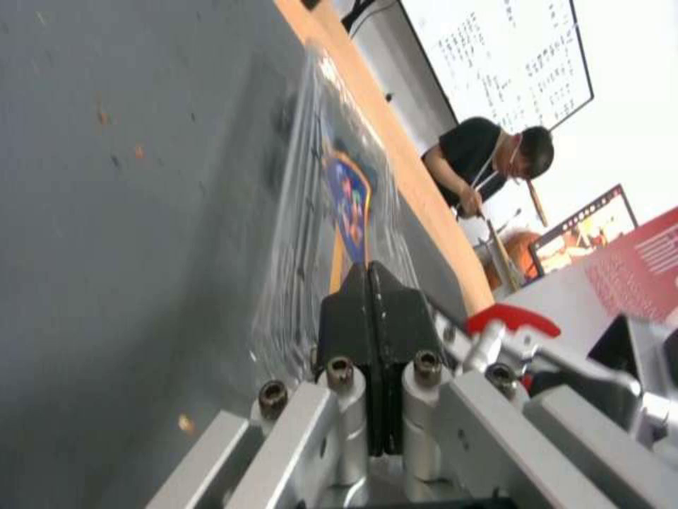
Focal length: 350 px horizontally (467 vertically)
Is the point at [607, 300] in excess of 0.24 m from the lens?
(1) Yes (2) No
=> (1)
Is the point at [479, 164] in excess of 4 m from the lens?
(1) No (2) Yes
=> (1)
Is the point at [197, 433] in excess of 0.04 m from the lens?
(1) Yes (2) No
=> (1)
Is the point at [61, 81] in excess of 0.07 m from the lens?
(1) No (2) Yes
=> (2)
